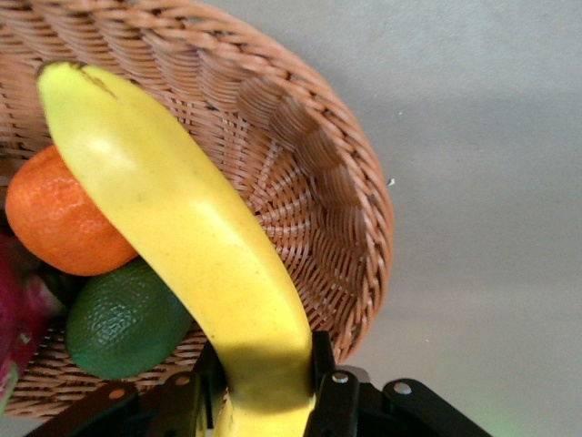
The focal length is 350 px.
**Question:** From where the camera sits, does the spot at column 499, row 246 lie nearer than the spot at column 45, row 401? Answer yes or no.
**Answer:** no

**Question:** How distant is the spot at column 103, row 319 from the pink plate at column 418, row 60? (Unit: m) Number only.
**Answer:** not visible

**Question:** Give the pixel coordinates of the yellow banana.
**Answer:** column 195, row 237

